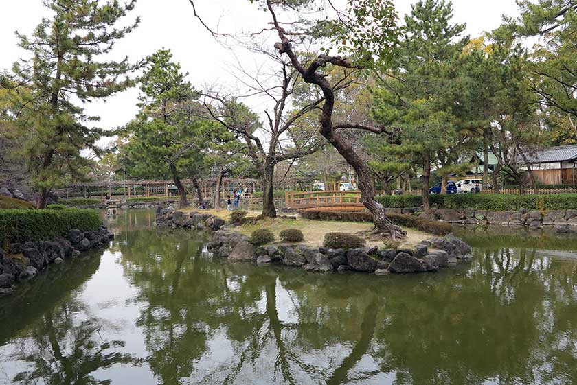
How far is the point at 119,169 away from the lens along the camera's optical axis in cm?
4922

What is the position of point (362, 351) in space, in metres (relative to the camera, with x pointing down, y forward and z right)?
(2.04, 4.84, 0.95)

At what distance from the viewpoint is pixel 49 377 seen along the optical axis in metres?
4.34

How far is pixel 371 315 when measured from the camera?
20.3ft

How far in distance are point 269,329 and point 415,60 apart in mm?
18723

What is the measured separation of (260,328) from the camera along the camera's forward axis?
582 centimetres

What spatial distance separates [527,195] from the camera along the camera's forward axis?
18328mm

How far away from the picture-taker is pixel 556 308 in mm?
6098

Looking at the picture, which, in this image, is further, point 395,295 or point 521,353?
point 395,295

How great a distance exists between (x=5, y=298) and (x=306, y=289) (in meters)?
6.14

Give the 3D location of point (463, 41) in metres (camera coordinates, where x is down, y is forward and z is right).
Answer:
(-8.75, 21.78, 10.13)

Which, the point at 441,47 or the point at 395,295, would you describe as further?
the point at 441,47

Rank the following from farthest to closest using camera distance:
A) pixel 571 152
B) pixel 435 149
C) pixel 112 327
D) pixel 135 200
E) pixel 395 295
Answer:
pixel 135 200
pixel 571 152
pixel 435 149
pixel 395 295
pixel 112 327

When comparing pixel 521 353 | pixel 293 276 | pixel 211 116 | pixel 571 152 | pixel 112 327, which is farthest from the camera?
pixel 571 152

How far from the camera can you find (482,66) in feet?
58.5

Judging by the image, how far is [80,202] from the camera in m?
40.7

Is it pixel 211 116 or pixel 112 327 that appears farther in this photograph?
pixel 211 116

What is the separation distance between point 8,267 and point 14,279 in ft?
1.17

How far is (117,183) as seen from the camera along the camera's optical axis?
4084 cm

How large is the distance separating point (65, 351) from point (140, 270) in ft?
18.3

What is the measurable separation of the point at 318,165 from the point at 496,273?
1773cm

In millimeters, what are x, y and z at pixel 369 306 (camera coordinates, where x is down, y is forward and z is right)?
(2009, 6625, 1422)

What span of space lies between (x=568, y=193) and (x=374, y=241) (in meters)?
14.1
